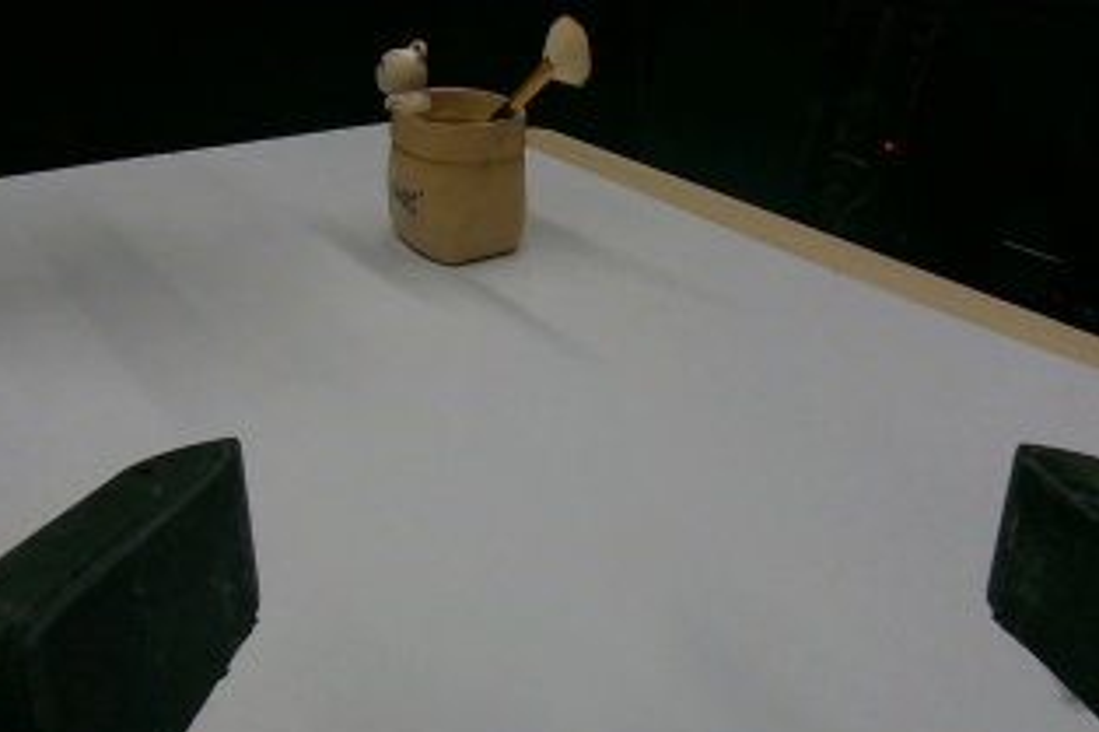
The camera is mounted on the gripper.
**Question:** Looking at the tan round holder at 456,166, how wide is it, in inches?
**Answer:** Maybe 2.8 in.

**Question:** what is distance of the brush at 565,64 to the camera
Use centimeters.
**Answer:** I'd estimate 35.5 cm.

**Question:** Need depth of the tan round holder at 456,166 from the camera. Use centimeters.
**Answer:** It's 38.9 cm away.

